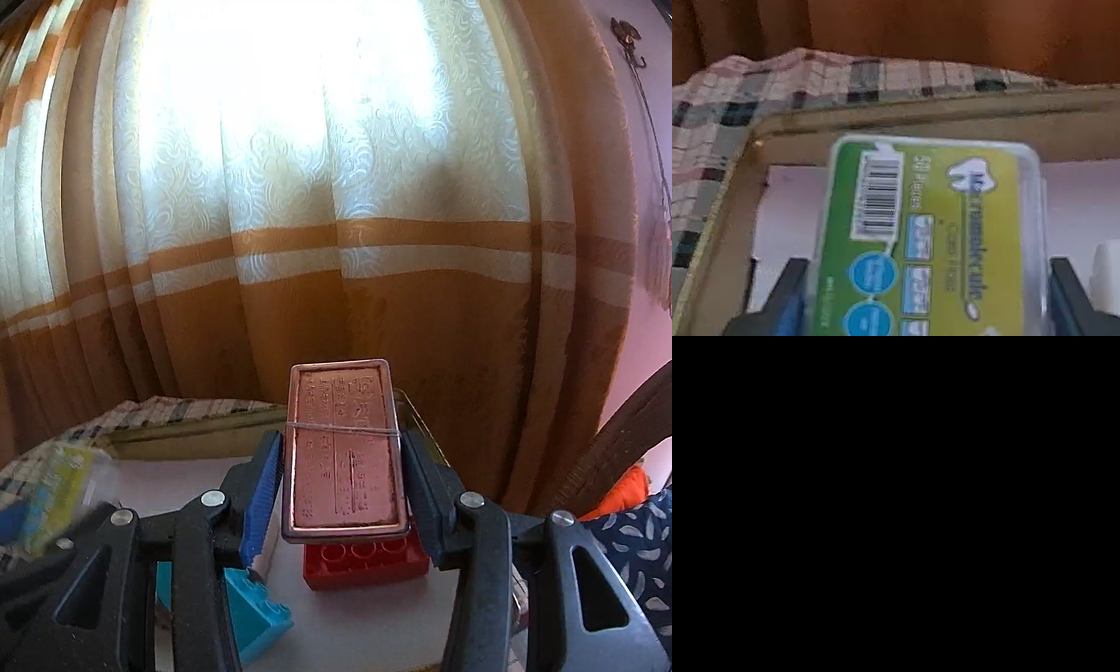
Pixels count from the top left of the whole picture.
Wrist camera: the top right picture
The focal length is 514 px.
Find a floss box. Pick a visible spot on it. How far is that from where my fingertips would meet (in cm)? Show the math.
Where the fingertips would meet: pixel (925, 274), depth ≈ 13.1 cm
Floss box: pixel (933, 305), depth ≈ 9.9 cm
Forward = object depth - fingertip depth = 9.9 - 13.1 = -3.2 cm
Right of the fingertips ≈ 0.1 cm
Down from the fingertips ≈ -0.2 cm
Straight-line distance = √(forward² + right² + down²) = √((-3.2)² + 0.1² + (-0.2)²) = 3.2 cm
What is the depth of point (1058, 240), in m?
0.217
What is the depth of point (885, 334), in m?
0.095
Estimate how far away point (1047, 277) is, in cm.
10.5
